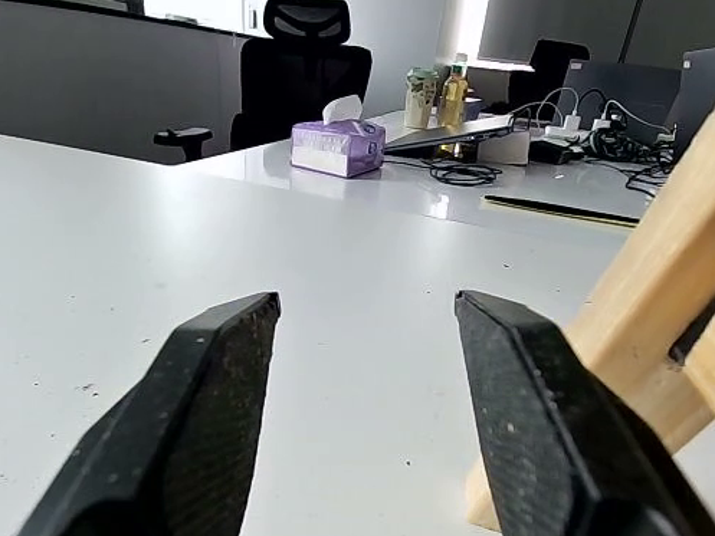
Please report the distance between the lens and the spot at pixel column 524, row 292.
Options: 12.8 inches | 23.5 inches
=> 12.8 inches
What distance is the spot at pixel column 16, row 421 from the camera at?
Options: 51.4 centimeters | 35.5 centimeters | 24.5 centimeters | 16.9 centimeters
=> 16.9 centimeters
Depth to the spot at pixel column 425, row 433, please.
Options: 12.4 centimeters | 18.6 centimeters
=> 18.6 centimeters
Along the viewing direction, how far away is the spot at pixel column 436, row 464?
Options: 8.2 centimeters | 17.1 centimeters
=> 17.1 centimeters
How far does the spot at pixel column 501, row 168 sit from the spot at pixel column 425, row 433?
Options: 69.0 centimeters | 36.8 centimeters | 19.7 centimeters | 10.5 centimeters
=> 69.0 centimeters
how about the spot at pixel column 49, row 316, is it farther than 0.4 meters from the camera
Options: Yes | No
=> No
